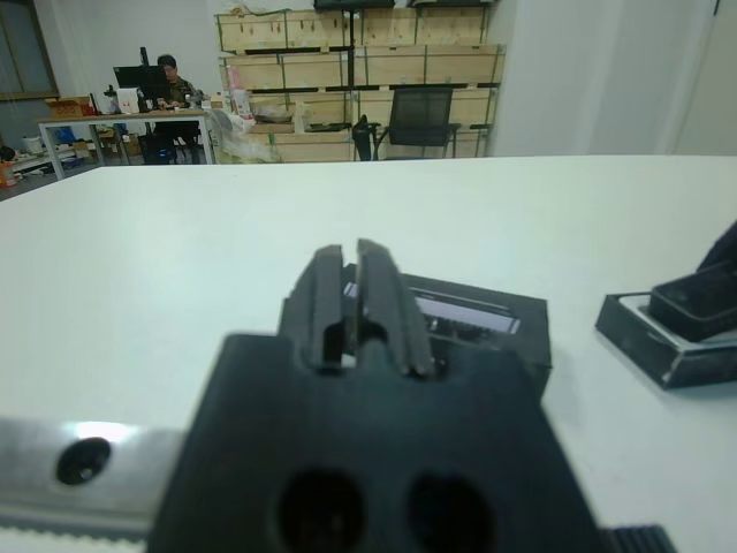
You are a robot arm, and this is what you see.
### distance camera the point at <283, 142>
Approximately 2.82 m.

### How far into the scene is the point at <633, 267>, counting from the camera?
It's 0.26 m away.

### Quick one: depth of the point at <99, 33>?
3.45 m from the camera.

